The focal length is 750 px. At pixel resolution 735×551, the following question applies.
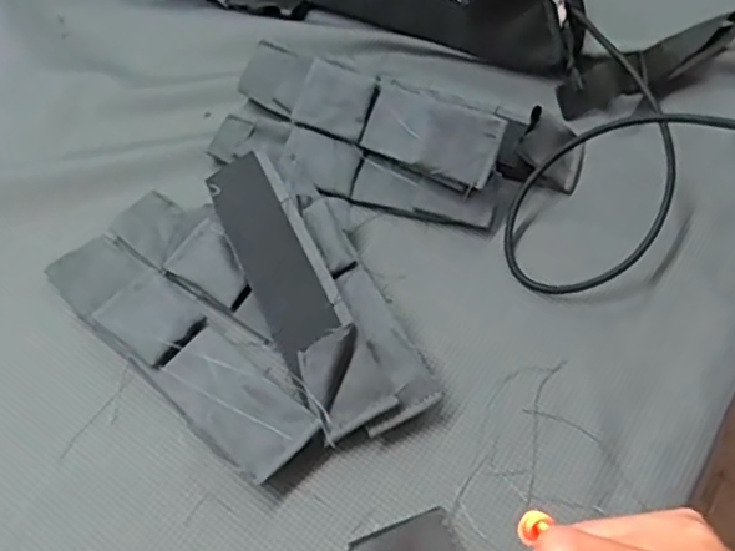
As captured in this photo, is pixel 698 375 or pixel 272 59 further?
pixel 272 59

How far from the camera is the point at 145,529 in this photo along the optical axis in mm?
384

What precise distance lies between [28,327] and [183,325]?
97mm

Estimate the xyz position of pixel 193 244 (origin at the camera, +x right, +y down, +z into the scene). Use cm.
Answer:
(-10.9, -1.9, 47.4)

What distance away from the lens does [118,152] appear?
537mm

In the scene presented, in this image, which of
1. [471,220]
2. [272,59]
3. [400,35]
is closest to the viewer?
[471,220]

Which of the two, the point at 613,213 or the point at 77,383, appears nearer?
the point at 77,383

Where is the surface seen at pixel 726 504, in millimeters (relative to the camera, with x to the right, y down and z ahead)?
(648, 412, 1356)

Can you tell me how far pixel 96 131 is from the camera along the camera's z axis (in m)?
0.55

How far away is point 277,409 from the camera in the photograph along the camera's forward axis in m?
0.40

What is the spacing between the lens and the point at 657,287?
1.618 feet

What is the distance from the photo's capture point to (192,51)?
600mm

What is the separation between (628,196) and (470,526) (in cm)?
27.0

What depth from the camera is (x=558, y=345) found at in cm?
45.8

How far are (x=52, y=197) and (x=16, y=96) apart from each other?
108 millimetres

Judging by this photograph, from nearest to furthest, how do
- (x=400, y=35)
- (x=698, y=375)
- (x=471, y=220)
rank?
(x=698, y=375)
(x=471, y=220)
(x=400, y=35)

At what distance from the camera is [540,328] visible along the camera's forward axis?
466mm

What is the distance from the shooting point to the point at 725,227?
516 millimetres

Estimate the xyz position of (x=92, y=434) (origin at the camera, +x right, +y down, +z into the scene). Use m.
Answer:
(-0.150, 0.087, 0.412)

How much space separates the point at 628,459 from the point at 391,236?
0.20 m

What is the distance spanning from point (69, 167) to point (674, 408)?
0.43 m

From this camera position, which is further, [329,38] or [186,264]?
[329,38]

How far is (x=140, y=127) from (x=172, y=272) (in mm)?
144
